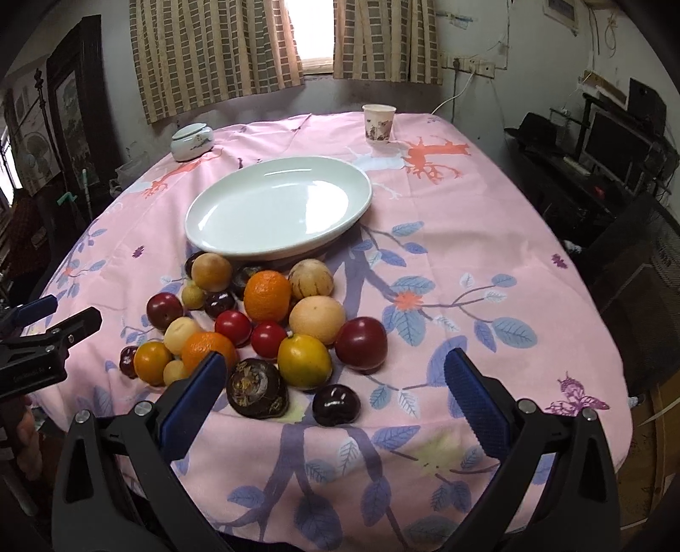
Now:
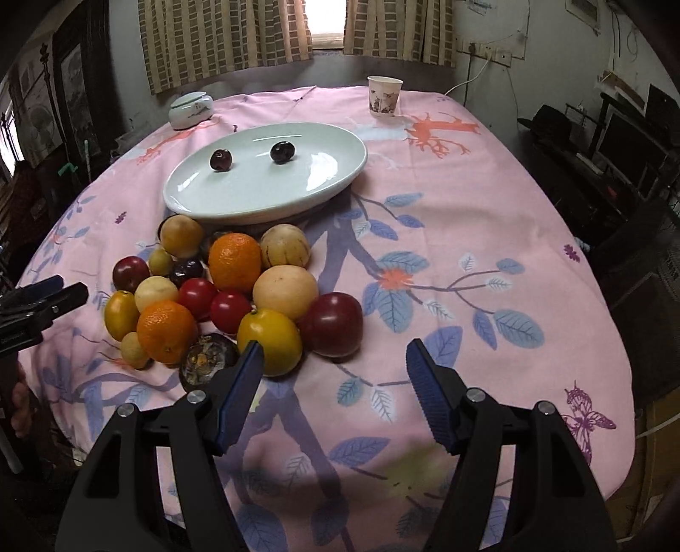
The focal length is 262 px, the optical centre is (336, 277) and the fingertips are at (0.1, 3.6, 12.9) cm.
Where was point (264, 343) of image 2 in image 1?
[306, 363]
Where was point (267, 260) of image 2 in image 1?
[300, 292]
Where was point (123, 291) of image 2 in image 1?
[160, 325]
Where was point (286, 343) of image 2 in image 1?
[325, 361]
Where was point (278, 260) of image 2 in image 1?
[310, 291]
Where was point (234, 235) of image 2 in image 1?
[266, 273]
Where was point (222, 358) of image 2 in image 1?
[264, 379]
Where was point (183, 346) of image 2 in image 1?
[228, 371]
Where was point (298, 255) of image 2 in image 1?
[326, 285]
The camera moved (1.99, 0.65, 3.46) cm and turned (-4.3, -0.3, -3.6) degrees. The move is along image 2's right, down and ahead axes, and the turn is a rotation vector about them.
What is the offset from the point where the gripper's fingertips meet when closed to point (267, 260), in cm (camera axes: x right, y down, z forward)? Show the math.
Match in image 1: (300, 292)
Lens distortion: small
Without the rotation = (300, 292) rotated by (4.3, 0.3, 3.6) degrees = (301, 270)
Parallax in x = 301 − 267 = 34 px
Pixels from centre = 301 − 336 = -35 px
Depth = (focal length × move right − pixels from centre × move ahead) / parallax = (262 × 1.99 − (-35) × 3.46) / 34 = (521.38 − (-121.1)) / 34 = 642.48 / 34 = 18.9 cm
Right of the camera = (x − centre x) × depth / focal length = (267 − 336) × 18.9 / 262 = -5.0 cm
Down from the camera = (y − centre y) × depth / focal length = (260 − 277) × 18.9 / 262 = -1.2 cm
Offset = (right, down, depth) − fingertips = (-5.0, -1.2, 18.9) − (0.1, 3.6, 12.9) = (-5.1, -4.8, 6.0) cm
Between the fingers? no
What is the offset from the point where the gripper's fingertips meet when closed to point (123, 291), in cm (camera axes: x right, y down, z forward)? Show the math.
Match in image 1: (160, 325)
Lens distortion: too large to triangulate
Estimated depth ≈ 16.4 cm
Right of the camera ≈ -17.7 cm
Down from the camera ≈ 1.2 cm
Offset = (right, down, depth) − fingertips = (-17.7, 1.2, 16.4) − (0.1, 3.6, 12.9) = (-17.8, -2.4, 3.5) cm
Between the fingers? no
